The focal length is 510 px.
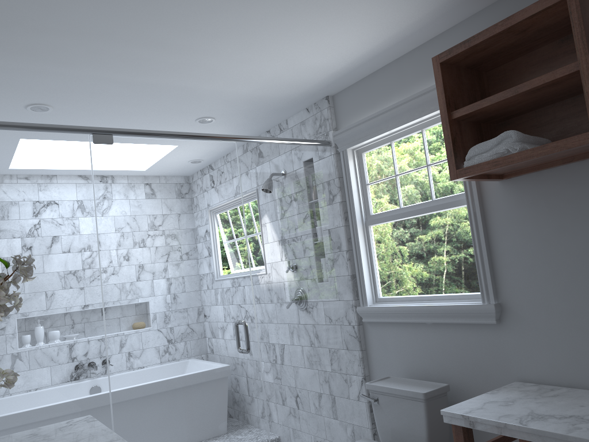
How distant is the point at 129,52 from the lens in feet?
8.15

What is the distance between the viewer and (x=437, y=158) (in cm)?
1524

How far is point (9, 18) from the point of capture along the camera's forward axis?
6.79 feet

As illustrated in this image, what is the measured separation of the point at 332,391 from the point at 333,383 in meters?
0.09

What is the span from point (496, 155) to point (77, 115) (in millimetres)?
2525

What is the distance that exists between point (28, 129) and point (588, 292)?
259 centimetres

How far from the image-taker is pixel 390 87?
3007mm

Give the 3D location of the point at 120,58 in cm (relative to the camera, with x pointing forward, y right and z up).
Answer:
(253, -86, 81)

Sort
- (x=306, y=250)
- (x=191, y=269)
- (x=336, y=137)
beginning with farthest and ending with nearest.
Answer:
(x=191, y=269), (x=306, y=250), (x=336, y=137)

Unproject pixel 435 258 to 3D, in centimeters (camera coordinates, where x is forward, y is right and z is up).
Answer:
(1452, 402, -107)

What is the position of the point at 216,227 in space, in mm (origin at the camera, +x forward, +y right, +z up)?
(7352, -1123, -87)

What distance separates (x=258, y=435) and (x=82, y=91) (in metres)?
4.19

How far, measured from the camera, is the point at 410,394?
2.60m

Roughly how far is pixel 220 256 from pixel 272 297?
1.23 meters

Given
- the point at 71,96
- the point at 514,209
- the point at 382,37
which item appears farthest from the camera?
the point at 71,96

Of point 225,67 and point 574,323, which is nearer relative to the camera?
point 574,323

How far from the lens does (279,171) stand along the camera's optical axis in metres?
7.27

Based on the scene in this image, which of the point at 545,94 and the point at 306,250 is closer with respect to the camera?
the point at 545,94

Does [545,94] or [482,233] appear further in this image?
[482,233]

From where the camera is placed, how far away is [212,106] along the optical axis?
133 inches

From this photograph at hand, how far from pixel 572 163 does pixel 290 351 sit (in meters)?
4.26

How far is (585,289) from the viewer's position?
83.8 inches

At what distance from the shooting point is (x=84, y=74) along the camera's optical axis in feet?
8.75
